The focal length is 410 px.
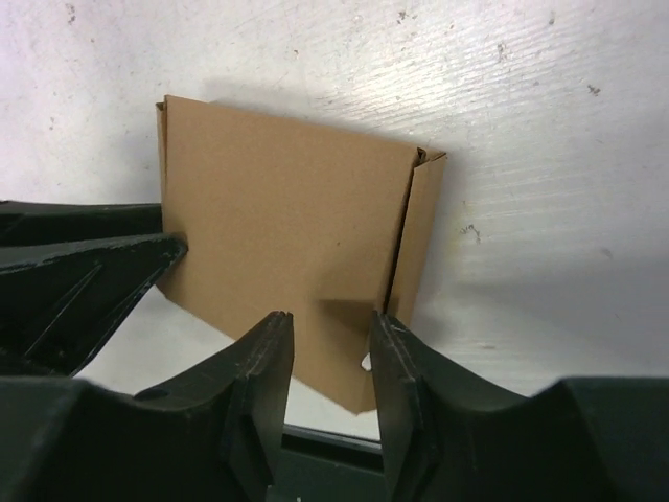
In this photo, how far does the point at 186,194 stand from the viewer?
7.65 inches

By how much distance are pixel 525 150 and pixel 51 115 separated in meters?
0.303

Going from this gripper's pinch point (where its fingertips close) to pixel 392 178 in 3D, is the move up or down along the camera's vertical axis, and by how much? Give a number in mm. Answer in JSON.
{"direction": "up", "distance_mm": 42}

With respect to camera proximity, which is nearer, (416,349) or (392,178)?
(416,349)

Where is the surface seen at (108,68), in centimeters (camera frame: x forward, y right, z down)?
(24.0, -13.2, -10.7)

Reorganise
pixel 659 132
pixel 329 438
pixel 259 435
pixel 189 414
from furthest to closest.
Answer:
1. pixel 329 438
2. pixel 659 132
3. pixel 259 435
4. pixel 189 414

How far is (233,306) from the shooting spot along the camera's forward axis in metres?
0.190

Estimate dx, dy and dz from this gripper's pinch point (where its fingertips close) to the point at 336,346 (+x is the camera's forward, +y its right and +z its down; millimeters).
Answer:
(11, 4, 19)

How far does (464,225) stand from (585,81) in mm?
61

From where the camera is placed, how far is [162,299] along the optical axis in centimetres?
27.5

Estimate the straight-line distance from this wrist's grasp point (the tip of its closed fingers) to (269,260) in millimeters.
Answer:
35

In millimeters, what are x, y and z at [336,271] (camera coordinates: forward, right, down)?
(154, 1, 8)

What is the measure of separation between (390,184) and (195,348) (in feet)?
0.634

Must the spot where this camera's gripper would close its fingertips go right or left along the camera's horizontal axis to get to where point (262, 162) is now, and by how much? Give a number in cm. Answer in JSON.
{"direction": "left", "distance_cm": 2.5}

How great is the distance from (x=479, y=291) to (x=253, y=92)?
0.443 feet

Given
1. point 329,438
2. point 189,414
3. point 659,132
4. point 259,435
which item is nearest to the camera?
point 189,414

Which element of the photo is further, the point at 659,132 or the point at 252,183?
the point at 252,183

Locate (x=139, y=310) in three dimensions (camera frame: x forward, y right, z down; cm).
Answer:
(29.2, -13.8, 4.3)

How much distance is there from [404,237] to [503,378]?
0.258ft

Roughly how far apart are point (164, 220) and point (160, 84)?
0.076 m

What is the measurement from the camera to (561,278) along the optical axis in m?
0.147

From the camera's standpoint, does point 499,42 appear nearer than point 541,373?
Yes

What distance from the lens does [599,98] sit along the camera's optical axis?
0.128 metres

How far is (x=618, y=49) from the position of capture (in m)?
0.122

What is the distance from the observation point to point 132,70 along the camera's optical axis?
0.756 feet

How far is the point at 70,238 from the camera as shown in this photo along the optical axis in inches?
7.90

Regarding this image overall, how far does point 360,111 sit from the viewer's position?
0.555 ft
